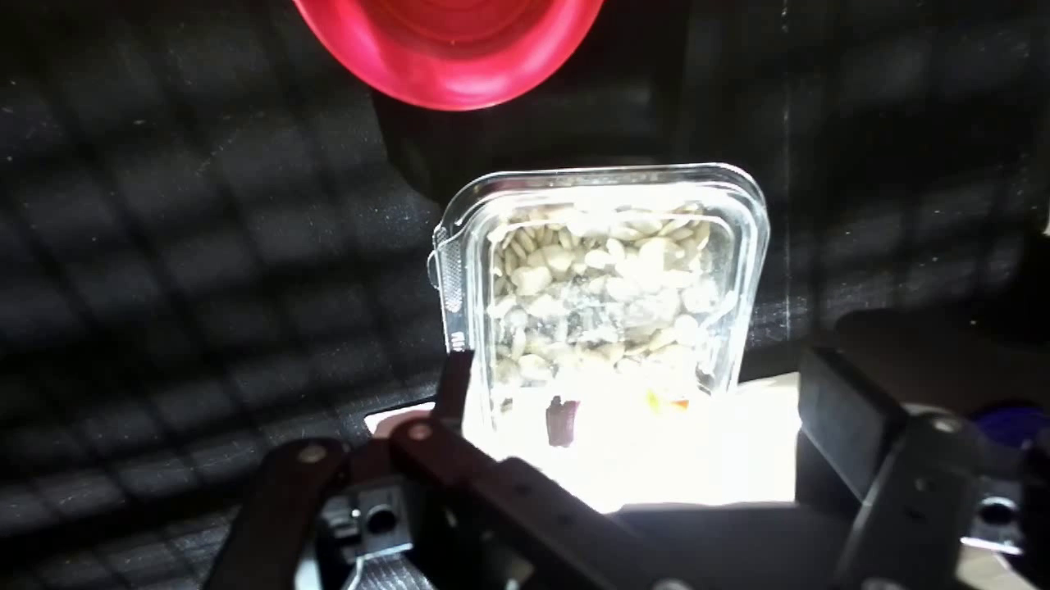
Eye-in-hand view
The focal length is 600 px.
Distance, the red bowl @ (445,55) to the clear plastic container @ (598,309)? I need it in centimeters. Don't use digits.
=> Fourteen centimetres.
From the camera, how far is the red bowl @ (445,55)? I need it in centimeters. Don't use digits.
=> Twenty-seven centimetres.
